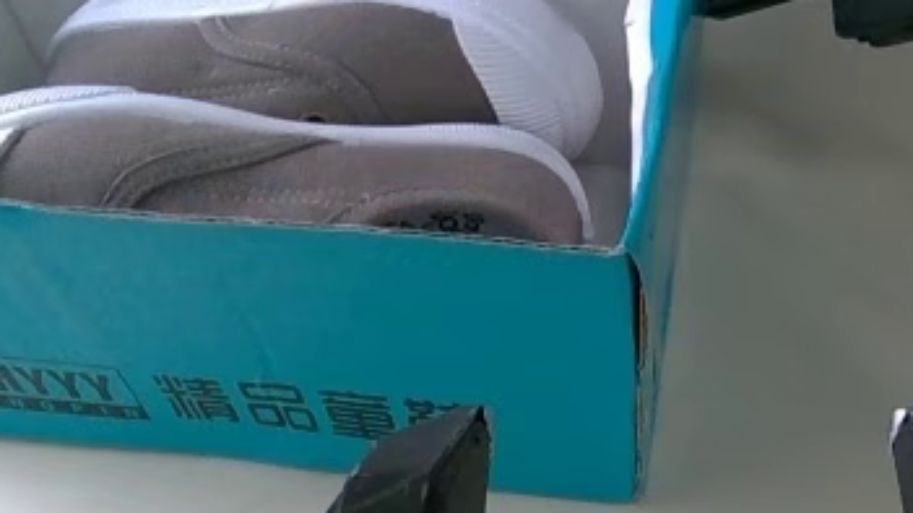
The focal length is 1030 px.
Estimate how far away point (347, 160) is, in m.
0.225
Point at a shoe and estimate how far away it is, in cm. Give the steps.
Pixel: (414, 40)
Endpoints: (93, 2), (595, 72)
Span in the image = √((595 − 93)² + (72 − 2)²) = 507 px
True span ≈ 13.6 cm
Distance from the camera = focal length × true span ÷ span in the image = 1030 × 13.6 ÷ 507 = 27.6 cm
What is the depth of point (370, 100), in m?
0.263
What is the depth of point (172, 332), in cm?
20.9
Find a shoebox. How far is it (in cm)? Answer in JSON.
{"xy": [248, 339], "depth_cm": 20.7}
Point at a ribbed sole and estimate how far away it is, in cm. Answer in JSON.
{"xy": [531, 58], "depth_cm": 25.3}
